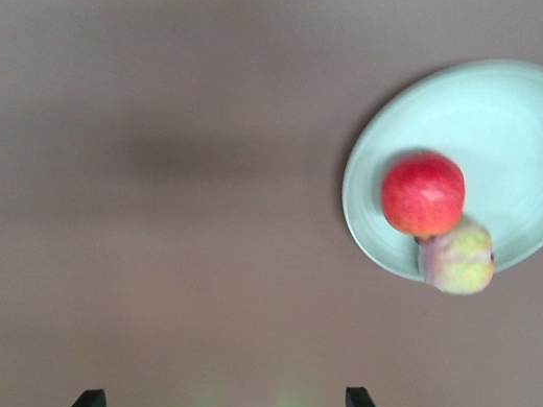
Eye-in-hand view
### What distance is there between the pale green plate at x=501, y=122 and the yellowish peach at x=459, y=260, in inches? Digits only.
5.2

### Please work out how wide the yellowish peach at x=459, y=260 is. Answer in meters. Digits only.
0.070

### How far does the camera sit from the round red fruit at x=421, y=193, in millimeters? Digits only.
357

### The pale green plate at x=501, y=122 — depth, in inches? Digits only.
14.5

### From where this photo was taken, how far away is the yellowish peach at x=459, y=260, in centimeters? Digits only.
38.3

